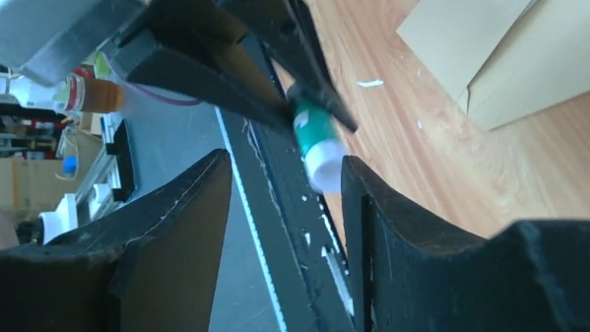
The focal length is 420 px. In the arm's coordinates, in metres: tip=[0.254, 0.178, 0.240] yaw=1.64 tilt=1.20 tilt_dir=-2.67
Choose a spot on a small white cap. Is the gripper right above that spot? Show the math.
Small white cap: at (324, 157)
Where the gripper would land: (518, 168)
Gap right in the image ≈ -0.011 m
Gap up in the image ≈ 0.004 m
Image right, in the arm's axes = (cos(yaw), sin(yaw)) = (cos(1.64), sin(1.64)) = (-0.069, 0.998)
Image up, in the arm's axes = (-sin(yaw), cos(yaw)) = (-0.998, -0.069)
Move = gap right · image right + gap up · image up = -0.011 · (-0.069, 0.998) + 0.004 · (-0.998, -0.069) = (-0.003, -0.011) m
New position = tip + move = (0.254, 0.178) + (-0.003, -0.011) = (0.251, 0.167) m
Length of the move = √((-0.003)² + (-0.011)²) = 0.011 m
Lined up (within 0.02 m)? 0.011 < 0.02, so yes
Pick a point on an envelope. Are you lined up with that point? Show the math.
Envelope: at (553, 12)
Where the gripper would land: (518, 168)
Gap right in the image ≈ 0.035 m
Gap up in the image ≈ 0.108 m
Image right, in the arm's axes = (cos(yaw), sin(yaw)) = (cos(1.64), sin(1.64)) = (-0.069, 0.998)
Image up, in the arm's axes = (-sin(yaw), cos(yaw)) = (-0.998, -0.069)
Move = gap right · image right + gap up · image up = 0.035 · (-0.069, 0.998) + 0.108 · (-0.998, -0.069) = (-0.110, 0.027) m
New position = tip + move = (0.254, 0.178) + (-0.110, 0.027) = (0.144, 0.205) m
Length of the move = √((-0.110)² + 0.027²) = 0.113 m
Lined up (within 0.02 m)? 0.113 ≥ 0.02, so no
